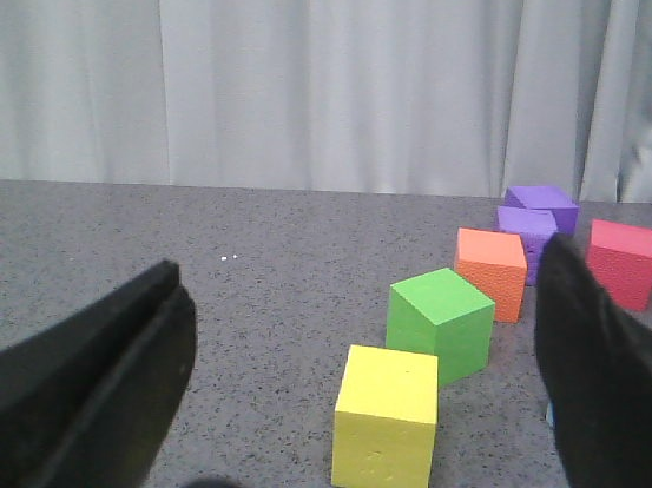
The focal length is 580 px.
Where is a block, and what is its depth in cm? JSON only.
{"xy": [386, 406], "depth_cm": 34.7}
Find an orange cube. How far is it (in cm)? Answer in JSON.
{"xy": [491, 261], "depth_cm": 51.6}
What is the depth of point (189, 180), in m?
0.78
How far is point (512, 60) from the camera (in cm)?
73.1
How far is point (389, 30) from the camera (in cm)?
70.8
